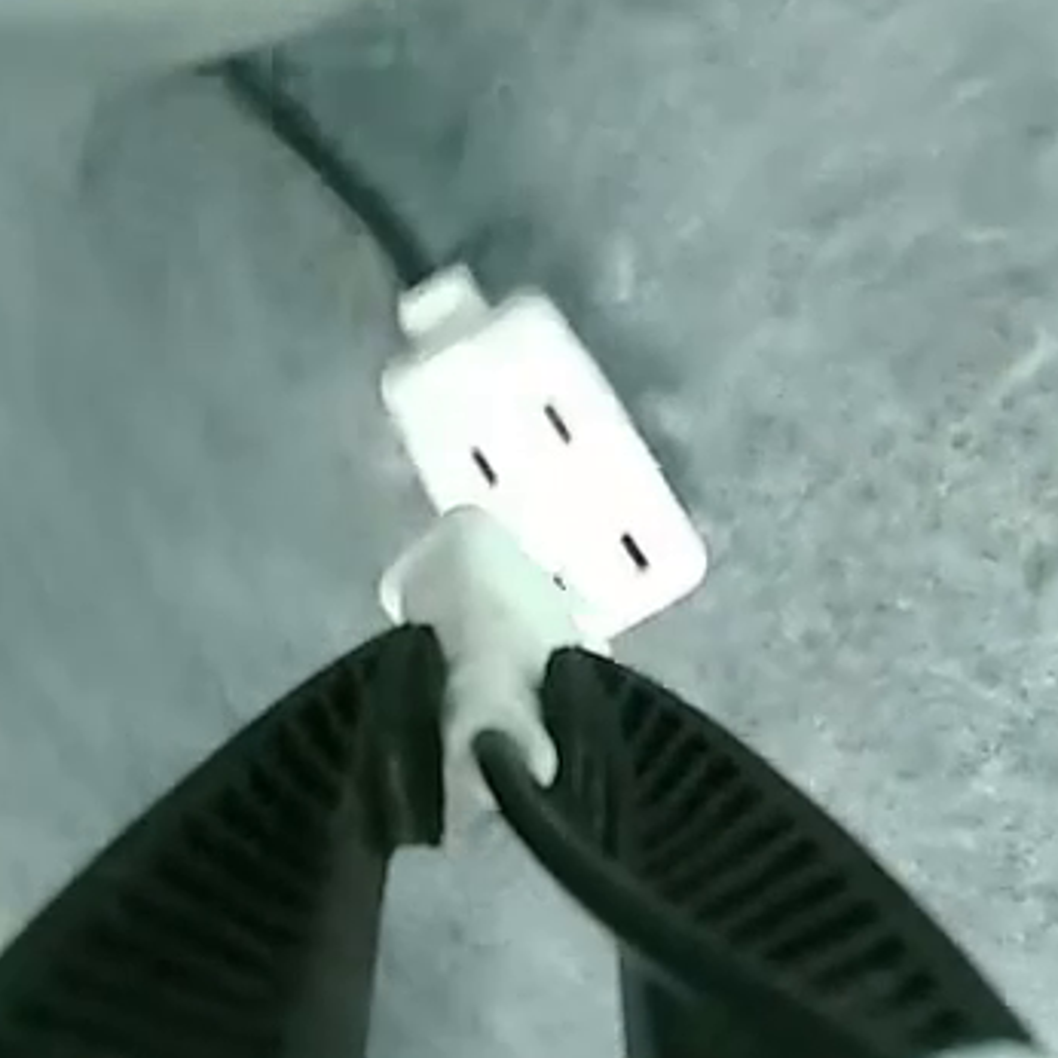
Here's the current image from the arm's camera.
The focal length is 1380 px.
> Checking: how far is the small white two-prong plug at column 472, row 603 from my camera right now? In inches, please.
5.3 in
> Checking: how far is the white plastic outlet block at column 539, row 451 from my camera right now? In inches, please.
7.9 in
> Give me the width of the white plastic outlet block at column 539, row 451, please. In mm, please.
31 mm
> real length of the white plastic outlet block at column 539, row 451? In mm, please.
60 mm
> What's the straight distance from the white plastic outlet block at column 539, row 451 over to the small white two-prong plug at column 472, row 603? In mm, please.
67 mm
